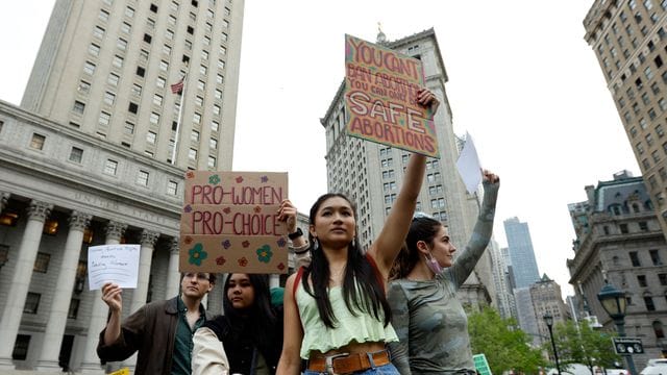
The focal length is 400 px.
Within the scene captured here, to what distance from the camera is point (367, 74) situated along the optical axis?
406 centimetres

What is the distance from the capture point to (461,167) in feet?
15.0

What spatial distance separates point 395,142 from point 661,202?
258ft

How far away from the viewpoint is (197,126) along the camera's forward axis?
49.8 m

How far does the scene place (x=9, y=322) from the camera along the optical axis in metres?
25.6

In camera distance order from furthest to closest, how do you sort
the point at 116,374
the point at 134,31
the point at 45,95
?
1. the point at 134,31
2. the point at 45,95
3. the point at 116,374

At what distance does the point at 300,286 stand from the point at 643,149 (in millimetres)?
81062

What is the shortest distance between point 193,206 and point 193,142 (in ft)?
154

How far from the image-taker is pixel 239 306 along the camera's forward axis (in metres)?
3.83

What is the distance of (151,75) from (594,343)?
2659 inches

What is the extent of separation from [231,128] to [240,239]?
5122cm

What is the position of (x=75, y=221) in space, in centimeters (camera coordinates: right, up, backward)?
(-1983, -260, -3089)

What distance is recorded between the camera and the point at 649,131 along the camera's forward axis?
63.8 meters

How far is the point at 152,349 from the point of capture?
4430mm

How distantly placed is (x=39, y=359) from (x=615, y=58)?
9023 cm

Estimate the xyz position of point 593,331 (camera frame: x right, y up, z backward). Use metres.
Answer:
(37.68, -20.91, -58.22)

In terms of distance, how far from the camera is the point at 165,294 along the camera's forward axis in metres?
36.3

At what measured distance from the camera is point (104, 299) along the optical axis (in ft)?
13.3

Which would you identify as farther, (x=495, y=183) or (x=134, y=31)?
(x=134, y=31)

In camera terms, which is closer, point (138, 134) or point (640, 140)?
point (138, 134)

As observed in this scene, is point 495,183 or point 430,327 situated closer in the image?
point 430,327

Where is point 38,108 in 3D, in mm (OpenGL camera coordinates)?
(-28218, 7515, -38375)

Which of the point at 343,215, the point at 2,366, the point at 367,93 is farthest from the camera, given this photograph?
the point at 2,366
